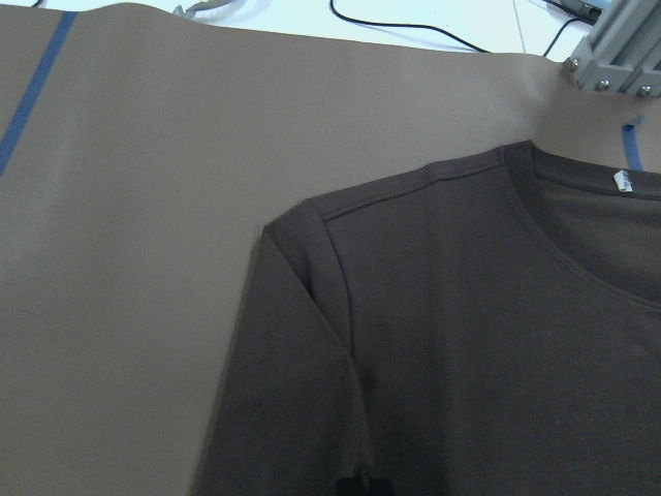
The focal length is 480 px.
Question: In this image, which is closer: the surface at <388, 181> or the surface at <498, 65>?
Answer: The surface at <388, 181>.

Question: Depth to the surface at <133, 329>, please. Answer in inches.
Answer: Around 9.5 inches.

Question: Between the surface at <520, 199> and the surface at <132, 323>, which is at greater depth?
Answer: The surface at <520, 199>.

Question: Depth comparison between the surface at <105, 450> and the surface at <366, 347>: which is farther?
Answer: The surface at <366, 347>.

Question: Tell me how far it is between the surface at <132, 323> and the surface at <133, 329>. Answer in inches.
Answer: Around 0.1 inches.

